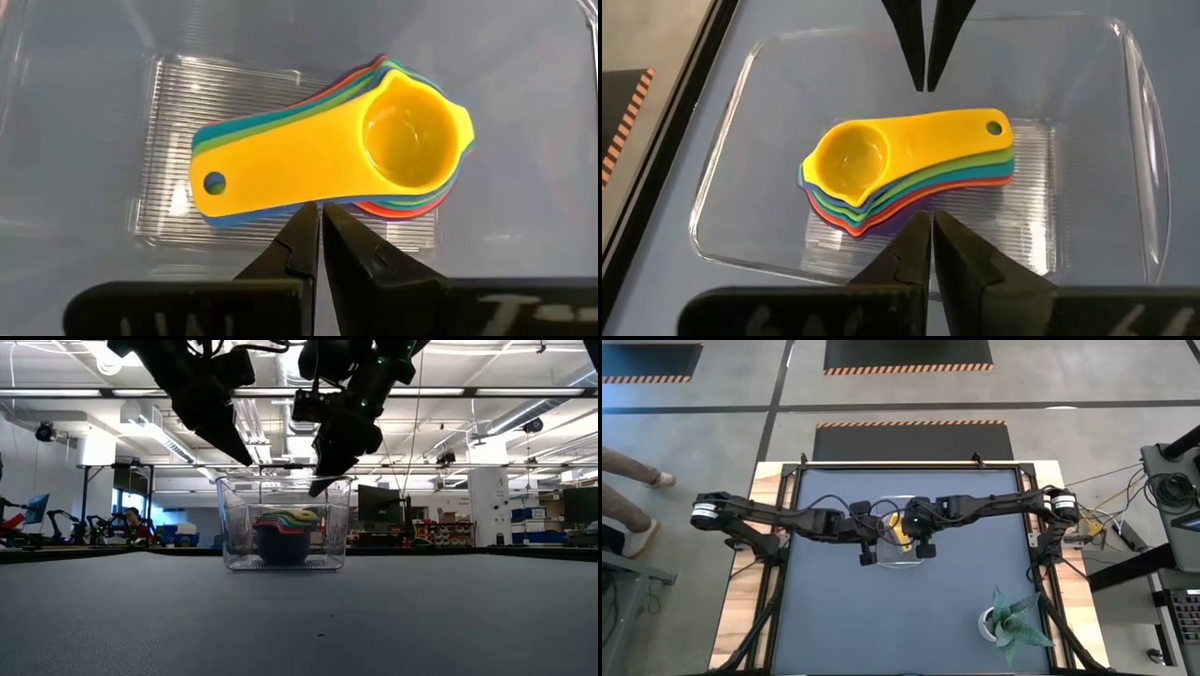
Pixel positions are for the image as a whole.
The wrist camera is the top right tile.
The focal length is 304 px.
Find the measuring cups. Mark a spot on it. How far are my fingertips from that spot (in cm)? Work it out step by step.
Where the fingertips would meet: at (931, 223), depth ≈ 11.0 cm
Measuring cups: at (901, 173), depth ≈ 18.4 cm
Ahead = object depth − fingertip depth = 18.4 − 11.0 = 7.4 cm
Right of the fingertips ≈ -1.1 cm
Down from the fingertips ≈ -1.8 cm
Straight-line distance = √(ahead² + right² + down²) = √(7.4² + (-1.1)² + (-1.8)²) = 7.7 cm
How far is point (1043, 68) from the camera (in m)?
0.27
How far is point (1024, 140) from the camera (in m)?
0.25
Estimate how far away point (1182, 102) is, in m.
0.23
